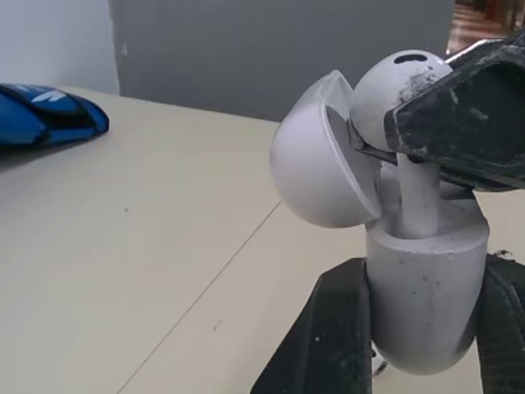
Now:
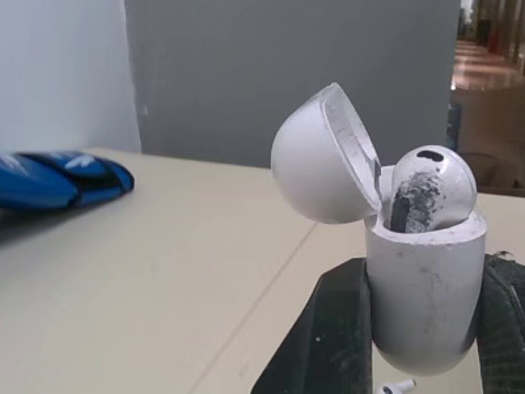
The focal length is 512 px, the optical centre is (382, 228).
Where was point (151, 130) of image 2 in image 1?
[130, 71]
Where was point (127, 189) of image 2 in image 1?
[101, 130]
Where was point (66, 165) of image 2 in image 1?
[33, 99]
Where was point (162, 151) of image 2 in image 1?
[141, 94]
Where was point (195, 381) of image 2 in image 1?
[162, 335]
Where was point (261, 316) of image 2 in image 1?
[236, 270]
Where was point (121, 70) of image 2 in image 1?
[99, 3]
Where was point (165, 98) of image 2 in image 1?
[146, 38]
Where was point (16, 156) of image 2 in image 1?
out of view
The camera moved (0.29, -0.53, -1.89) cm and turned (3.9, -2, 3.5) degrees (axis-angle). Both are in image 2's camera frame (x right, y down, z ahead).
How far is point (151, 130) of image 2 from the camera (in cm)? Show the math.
Same point in image 1: (130, 71)
Lens distortion: small
Corrected for the turn = (130, 71) rotated by (-3.9, 2, -3.5) degrees = (148, 125)
Parallax in y = 125 - 130 = -5 px, too small to triangulate
Depth by eye ~ 81.4 cm
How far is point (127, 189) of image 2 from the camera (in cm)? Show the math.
Same point in image 1: (101, 130)
Lens distortion: small
Corrected for the turn = (101, 130) rotated by (-3.9, 2, -3.5) degrees = (122, 183)
Parallax in y = 183 - 189 = -6 px, too small to triangulate
Depth by eye ~ 57.0 cm
